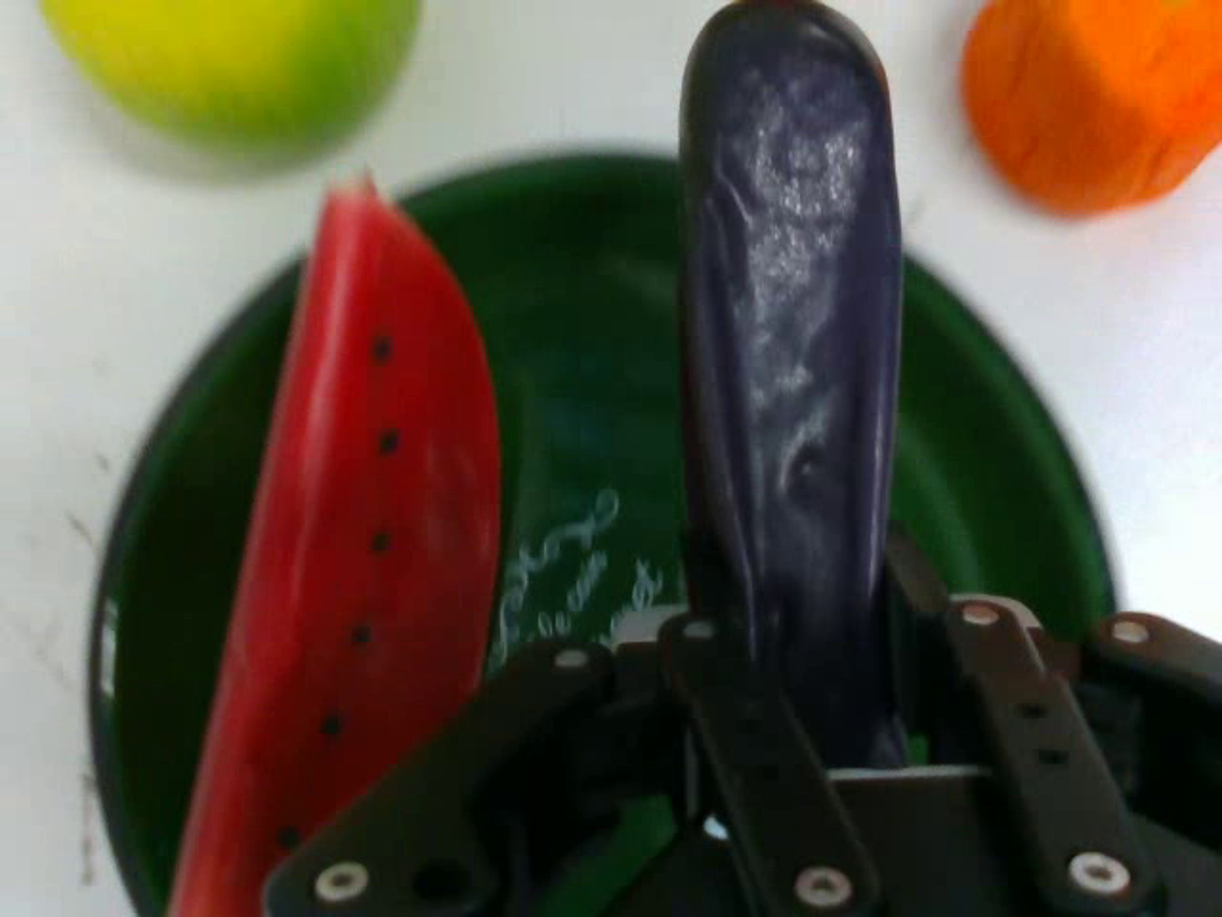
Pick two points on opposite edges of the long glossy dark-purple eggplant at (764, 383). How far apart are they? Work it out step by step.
Actual size ≈ 3.2 cm
Opposite edges: (684, 383), (896, 383)
Apparent size = 896 - 684 = 212 px
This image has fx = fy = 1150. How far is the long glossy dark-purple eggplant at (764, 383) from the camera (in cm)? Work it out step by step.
Distance from the camera = focal length · actual size / apparent size = 1150 · 3.2 / 212 = 17.4 cm
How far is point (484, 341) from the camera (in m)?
0.268
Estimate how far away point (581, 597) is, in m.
0.264
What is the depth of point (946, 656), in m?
0.146
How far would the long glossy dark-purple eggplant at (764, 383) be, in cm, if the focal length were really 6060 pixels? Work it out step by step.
Distance from the camera = focal length · actual size / apparent size = 6060 · 3.2 / 212 = 91.5 cm
